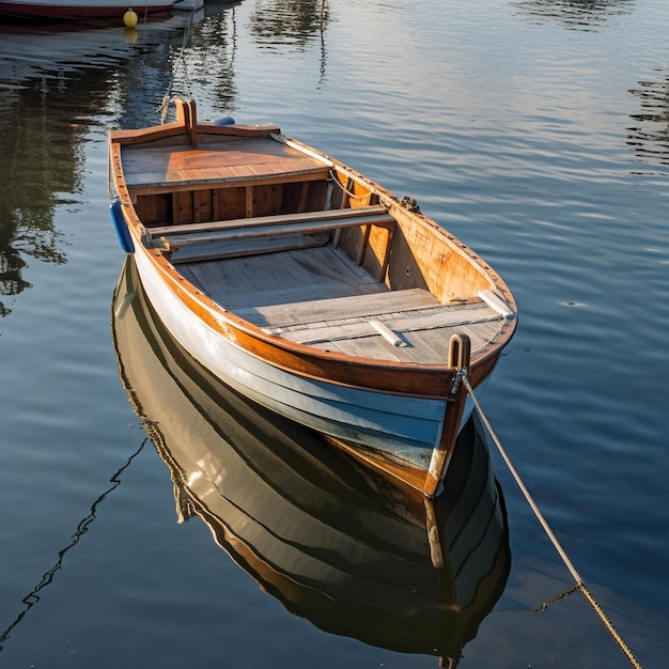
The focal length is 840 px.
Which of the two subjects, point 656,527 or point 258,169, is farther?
point 258,169

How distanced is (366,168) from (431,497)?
11170 mm

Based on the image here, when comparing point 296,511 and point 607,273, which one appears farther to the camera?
point 607,273

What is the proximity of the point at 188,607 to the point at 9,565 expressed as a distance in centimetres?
160

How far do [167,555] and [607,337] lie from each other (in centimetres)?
673

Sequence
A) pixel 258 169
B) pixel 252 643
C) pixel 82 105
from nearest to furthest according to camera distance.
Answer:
pixel 252 643 → pixel 258 169 → pixel 82 105

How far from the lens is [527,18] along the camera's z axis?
4028cm

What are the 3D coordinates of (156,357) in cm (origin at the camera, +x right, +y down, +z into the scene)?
(-223, 29, 1058)

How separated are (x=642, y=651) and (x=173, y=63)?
84.7 ft

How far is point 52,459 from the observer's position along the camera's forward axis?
8430 mm

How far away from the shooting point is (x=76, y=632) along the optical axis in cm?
641

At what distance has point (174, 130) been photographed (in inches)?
526

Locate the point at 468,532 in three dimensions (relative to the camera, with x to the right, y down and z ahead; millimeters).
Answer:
(1240, 1832, 7805)

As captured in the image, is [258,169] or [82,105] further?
[82,105]

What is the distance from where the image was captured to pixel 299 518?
799 centimetres

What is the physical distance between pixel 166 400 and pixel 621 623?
5.42m

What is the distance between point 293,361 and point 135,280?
5.47m

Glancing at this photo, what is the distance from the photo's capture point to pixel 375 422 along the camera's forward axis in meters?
7.65

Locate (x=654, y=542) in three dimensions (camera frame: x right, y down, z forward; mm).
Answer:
(2890, 1877, 7625)

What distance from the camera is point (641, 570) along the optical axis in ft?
23.9

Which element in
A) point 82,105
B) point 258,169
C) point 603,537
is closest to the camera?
point 603,537

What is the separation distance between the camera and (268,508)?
812 centimetres

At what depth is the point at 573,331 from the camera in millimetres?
11391
